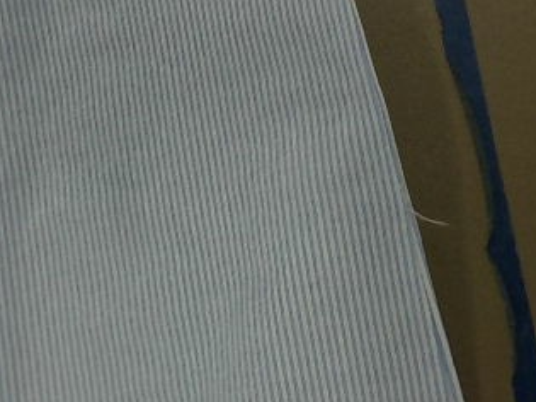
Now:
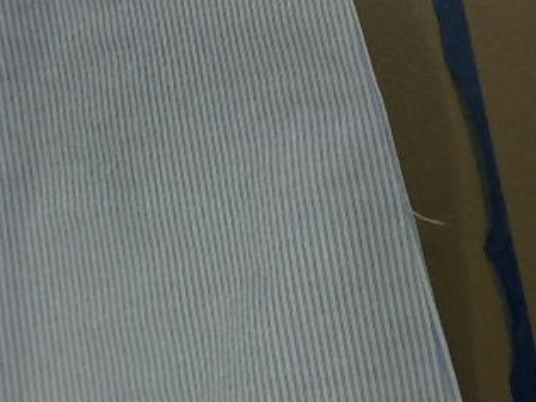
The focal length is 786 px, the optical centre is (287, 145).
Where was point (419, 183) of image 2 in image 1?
[420, 183]
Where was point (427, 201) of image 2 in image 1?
[429, 201]
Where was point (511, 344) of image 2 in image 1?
[513, 346]
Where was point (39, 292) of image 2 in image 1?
[37, 293]
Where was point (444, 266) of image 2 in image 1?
[446, 267]
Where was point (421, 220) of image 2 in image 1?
[422, 220]
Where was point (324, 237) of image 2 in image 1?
[324, 238]
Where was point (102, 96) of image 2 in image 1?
[100, 95]
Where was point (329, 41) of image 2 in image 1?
[329, 40]
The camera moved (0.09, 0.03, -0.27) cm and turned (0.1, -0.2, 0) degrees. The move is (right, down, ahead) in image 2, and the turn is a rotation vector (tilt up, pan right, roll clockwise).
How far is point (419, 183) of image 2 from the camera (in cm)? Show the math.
In image 1: (420, 183)
Lens distortion: small
Corrected for the turn = (420, 183) rotated by (-0.1, 0.2, 0) degrees = (423, 184)
Parallax in x = 423 - 419 = 4 px, too small to triangulate
Depth ≈ 26.2 cm
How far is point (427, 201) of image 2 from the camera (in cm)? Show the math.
In image 1: (429, 201)
Lens distortion: small
Corrected for the turn = (429, 201) rotated by (-0.1, 0.2, 0) degrees = (432, 202)
Parallax in x = 432 - 427 = 5 px, too small to triangulate
Depth ≈ 26.0 cm
